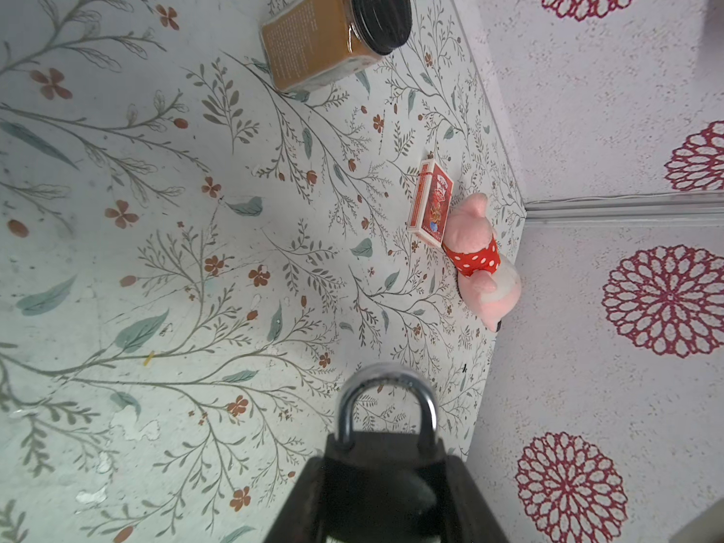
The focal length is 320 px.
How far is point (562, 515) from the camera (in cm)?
56.1
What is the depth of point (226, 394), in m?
0.247
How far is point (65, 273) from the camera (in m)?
0.173
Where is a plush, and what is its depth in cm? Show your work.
Position in the image: (487, 279)
Endpoints: (457, 205), (502, 316)
Size in the image = √((502 - 457)² + (316 - 205)²) = 120 px
Physical size ≈ 17.0 cm
Distance = focal length · physical size / size in the image = 320 · 17.0 / 120 = 45.3 cm
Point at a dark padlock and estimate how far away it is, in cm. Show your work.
Position in the image: (383, 487)
Endpoints: (325, 453), (445, 458)
Size in the image = √((445 - 325)² + (458 - 453)²) = 120 px
Physical size ≈ 3.1 cm
Distance = focal length · physical size / size in the image = 320 · 3.1 / 120 = 8.3 cm
